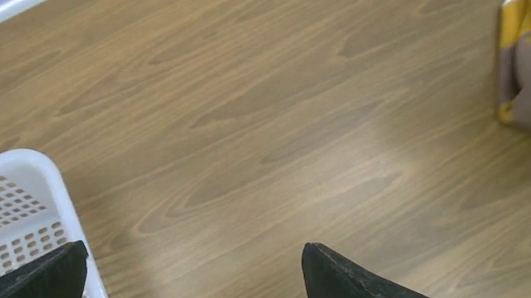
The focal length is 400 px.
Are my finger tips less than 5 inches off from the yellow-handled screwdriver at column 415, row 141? no yellow-handled screwdriver in view
please estimate depth for the basket 13.3 inches
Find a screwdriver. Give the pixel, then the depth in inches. not found
